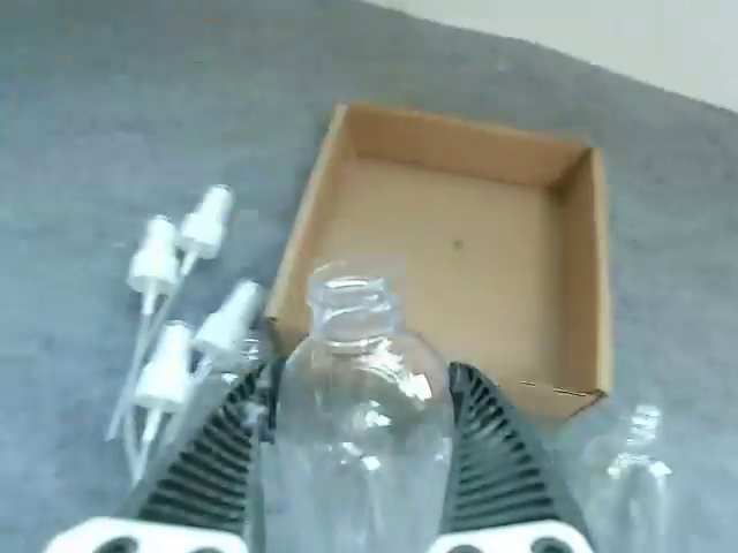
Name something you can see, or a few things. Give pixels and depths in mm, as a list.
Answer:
- bottle [363,442]: 115 mm

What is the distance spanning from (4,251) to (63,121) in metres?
0.104

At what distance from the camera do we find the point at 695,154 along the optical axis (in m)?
0.360

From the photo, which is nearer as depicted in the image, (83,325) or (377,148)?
(83,325)

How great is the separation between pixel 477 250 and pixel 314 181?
0.104 m

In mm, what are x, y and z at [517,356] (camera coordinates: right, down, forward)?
(70, 42, 272)

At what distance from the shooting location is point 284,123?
1.165 feet

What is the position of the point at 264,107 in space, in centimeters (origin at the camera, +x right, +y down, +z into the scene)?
(-8.2, -11.8, 36.2)

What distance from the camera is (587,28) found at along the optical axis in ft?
1.259

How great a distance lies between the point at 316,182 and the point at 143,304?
0.113m

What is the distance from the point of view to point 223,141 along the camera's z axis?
1.127 feet

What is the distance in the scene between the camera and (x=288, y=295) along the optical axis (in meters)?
0.247

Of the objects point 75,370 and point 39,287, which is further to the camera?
point 39,287

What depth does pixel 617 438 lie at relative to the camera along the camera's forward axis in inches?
9.96

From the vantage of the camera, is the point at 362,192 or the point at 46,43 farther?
the point at 46,43

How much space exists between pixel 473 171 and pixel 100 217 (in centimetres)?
22.8

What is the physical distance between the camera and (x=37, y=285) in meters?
0.282

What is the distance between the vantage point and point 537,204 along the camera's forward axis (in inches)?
12.85
